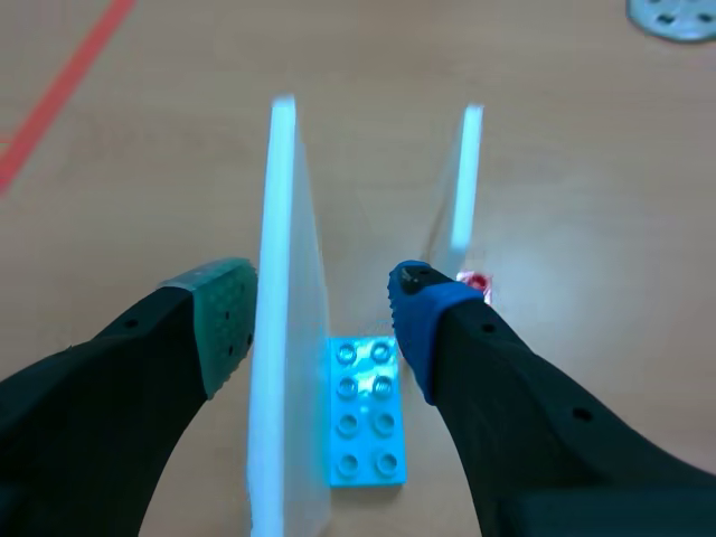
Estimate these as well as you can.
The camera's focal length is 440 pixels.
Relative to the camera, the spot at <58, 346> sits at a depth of 9 inches.
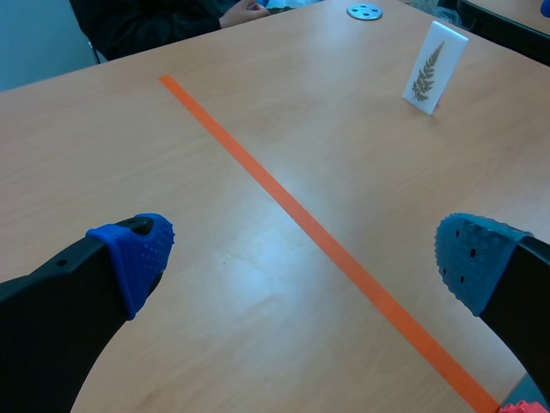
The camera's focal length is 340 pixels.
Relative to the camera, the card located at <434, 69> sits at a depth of 18 inches.
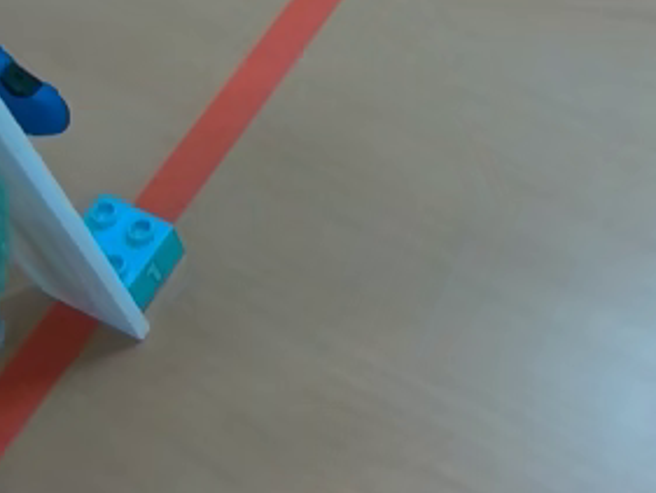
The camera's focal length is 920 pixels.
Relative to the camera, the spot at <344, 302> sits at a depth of 14 inches.
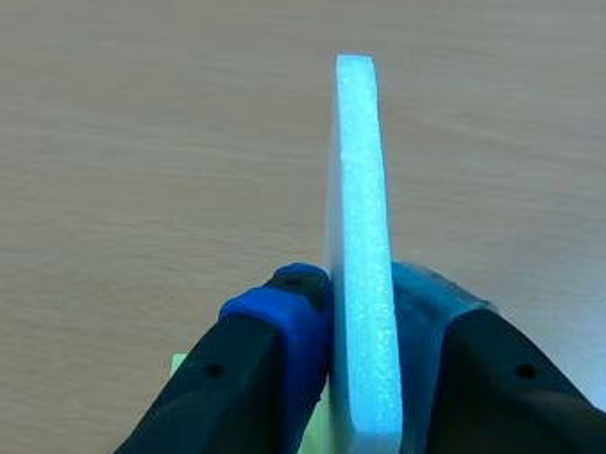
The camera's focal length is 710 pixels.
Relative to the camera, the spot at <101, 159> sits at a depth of 9 inches.
